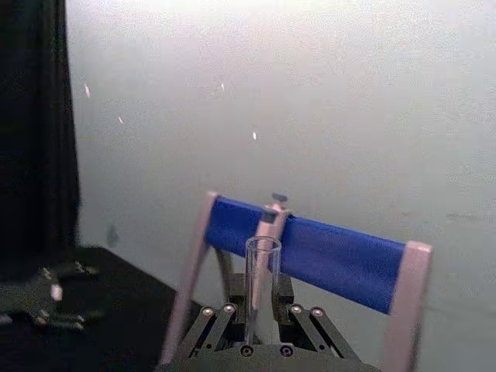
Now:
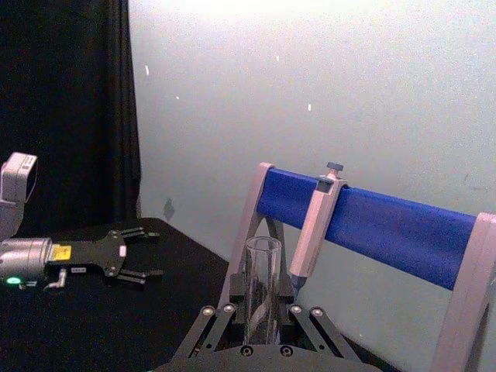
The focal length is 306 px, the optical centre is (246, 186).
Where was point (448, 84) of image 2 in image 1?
[376, 119]
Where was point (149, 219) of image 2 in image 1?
[89, 250]
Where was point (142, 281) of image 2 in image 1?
[81, 326]
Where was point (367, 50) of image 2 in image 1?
[305, 84]
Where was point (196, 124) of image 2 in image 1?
[140, 148]
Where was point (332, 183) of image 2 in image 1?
[276, 214]
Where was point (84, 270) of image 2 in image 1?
[10, 319]
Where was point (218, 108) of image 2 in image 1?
[163, 133]
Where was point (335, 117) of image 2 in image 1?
[279, 145]
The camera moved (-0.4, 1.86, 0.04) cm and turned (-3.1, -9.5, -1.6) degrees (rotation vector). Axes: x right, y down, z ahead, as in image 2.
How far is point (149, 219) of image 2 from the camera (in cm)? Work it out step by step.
Match in image 1: (89, 250)
Lens distortion: small
With the camera's turn undone = (89, 250) rotated by (3.1, 9.5, 1.6) degrees = (148, 226)
Shift in y = 226 - 219 = 7 px, too small to triangulate
Depth by eye ≈ 95.1 cm
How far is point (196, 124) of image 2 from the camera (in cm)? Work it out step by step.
Match in image 1: (140, 148)
Lens distortion: small
With the camera's turn undone = (140, 148) rotated by (3.1, 9.5, 1.6) degrees = (195, 131)
Shift in y = 131 - 124 = 7 px, too small to triangulate
Depth by eye ≈ 76.1 cm
